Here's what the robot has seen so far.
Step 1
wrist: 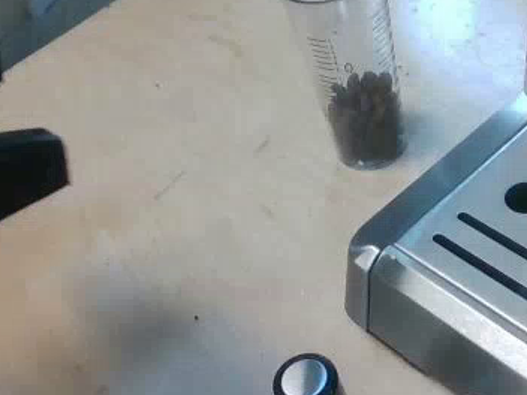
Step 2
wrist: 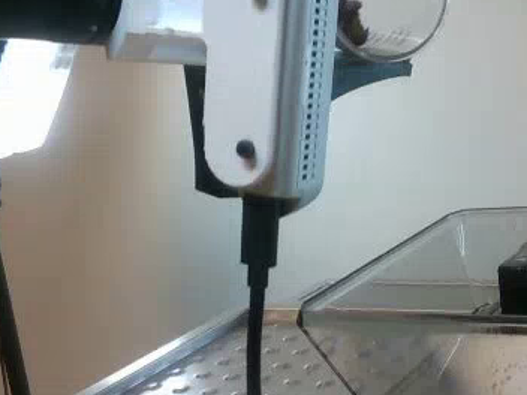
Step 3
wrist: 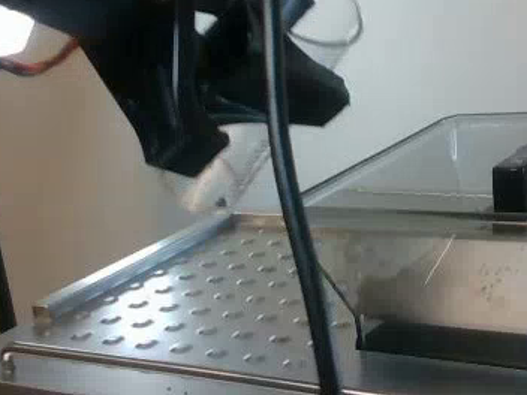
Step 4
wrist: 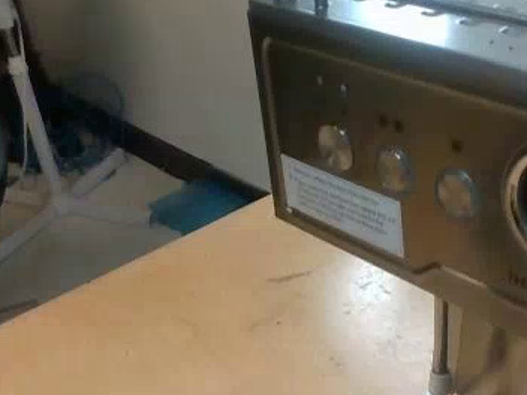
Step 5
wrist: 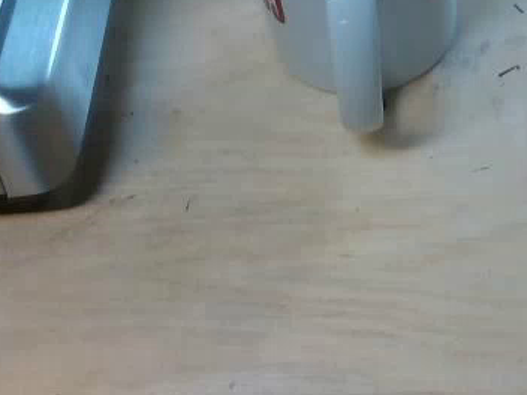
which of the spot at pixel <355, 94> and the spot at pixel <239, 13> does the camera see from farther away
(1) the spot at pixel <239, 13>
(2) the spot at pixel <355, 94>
1
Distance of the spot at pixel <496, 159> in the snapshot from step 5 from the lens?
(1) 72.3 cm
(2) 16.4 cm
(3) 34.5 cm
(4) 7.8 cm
3
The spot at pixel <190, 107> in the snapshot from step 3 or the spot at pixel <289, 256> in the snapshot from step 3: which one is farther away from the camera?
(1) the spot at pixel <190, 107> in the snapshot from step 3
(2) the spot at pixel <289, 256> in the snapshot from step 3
2
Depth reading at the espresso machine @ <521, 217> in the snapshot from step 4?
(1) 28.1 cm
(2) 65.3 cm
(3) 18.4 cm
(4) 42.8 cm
1
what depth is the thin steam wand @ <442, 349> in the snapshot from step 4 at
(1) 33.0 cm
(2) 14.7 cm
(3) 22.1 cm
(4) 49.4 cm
4
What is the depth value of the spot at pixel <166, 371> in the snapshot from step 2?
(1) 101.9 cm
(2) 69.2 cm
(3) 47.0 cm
3
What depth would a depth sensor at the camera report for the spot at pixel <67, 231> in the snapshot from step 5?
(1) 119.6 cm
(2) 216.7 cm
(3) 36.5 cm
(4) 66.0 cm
3
